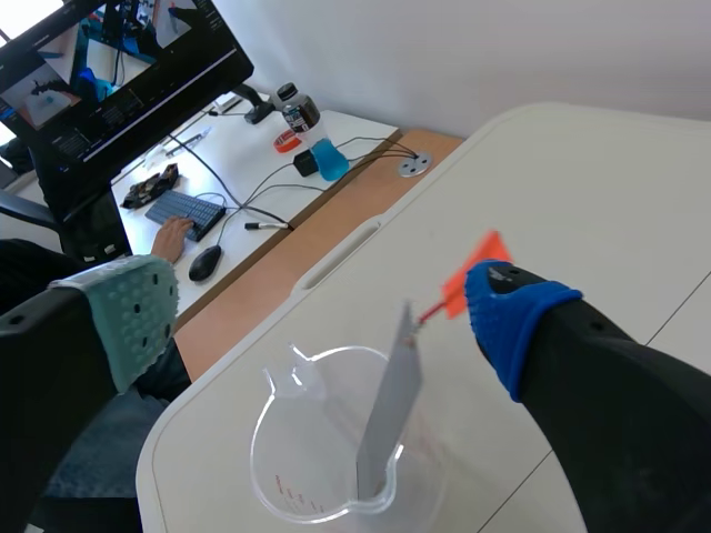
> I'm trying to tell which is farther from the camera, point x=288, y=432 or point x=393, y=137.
point x=393, y=137
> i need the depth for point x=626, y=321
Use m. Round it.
0.29
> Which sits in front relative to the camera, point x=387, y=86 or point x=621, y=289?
point x=621, y=289
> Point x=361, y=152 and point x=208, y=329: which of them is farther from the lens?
point x=361, y=152
